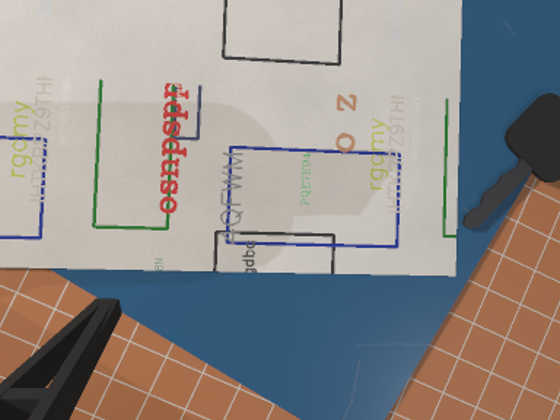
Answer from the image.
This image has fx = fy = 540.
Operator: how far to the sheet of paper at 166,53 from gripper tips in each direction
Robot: 0.064m left / 0.028m up / 0.100m forward.
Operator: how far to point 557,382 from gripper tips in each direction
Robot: 0.078m right / 0.082m down / 0.051m forward.
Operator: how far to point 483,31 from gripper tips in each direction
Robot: 0.051m right / 0.032m up / 0.116m forward.
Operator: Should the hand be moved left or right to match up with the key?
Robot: Right.
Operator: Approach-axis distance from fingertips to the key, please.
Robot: 0.092m.
